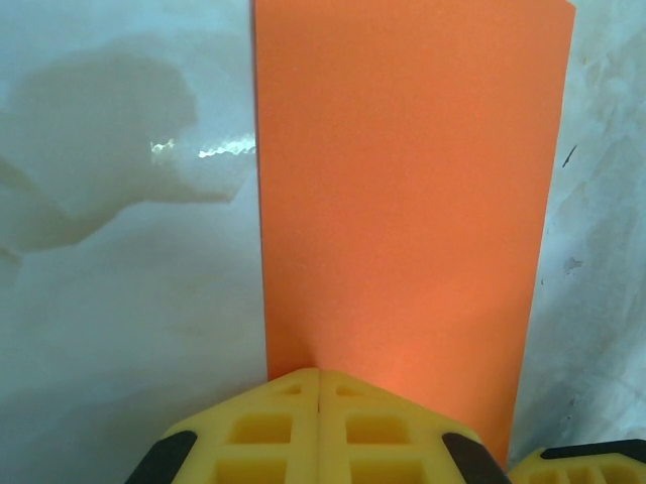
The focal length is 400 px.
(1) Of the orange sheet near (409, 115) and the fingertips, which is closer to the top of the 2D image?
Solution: the orange sheet near (409, 115)
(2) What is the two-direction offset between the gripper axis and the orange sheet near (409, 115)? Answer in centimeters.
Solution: 2.1 centimeters to the right and 5.9 centimeters up
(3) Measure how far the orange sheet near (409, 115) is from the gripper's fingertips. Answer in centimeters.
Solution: 6.8 centimeters
